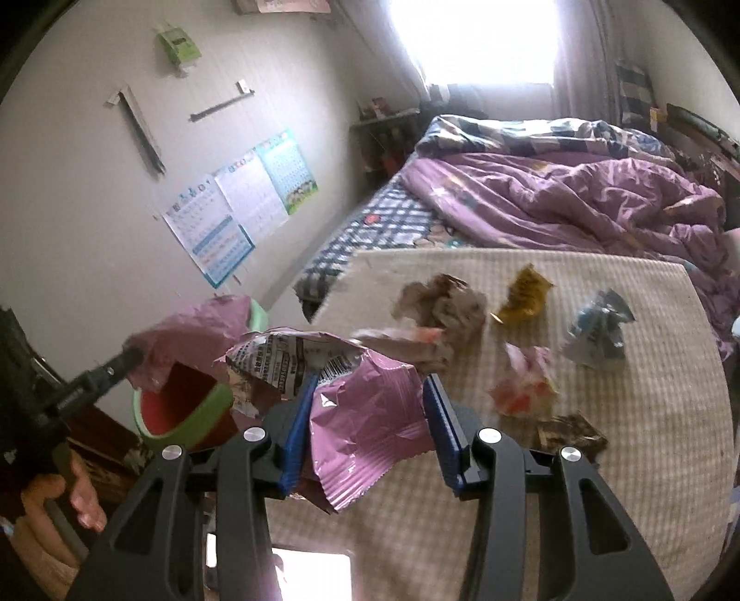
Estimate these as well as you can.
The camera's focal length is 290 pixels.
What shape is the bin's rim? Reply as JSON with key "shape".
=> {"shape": "round"}
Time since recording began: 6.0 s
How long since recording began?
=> 6.0 s
which one closer to camera, the spot at pixel (244, 170) or the bin @ (212, 402)?
=> the bin @ (212, 402)
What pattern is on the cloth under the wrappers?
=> It has a small checked pattern.
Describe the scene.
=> A gripper holds a crumpled pink wrapper over a table in a bedroom, with more wrappers scattered on the tabletop. A bin is to the left, and calendar sheets hang on the wall. Behind the table is an unmade bed beneath a bright window.
closer to camera: the spot at pixel (257, 129) or the grey crumpled wrapper @ (440, 304)?
=> the grey crumpled wrapper @ (440, 304)
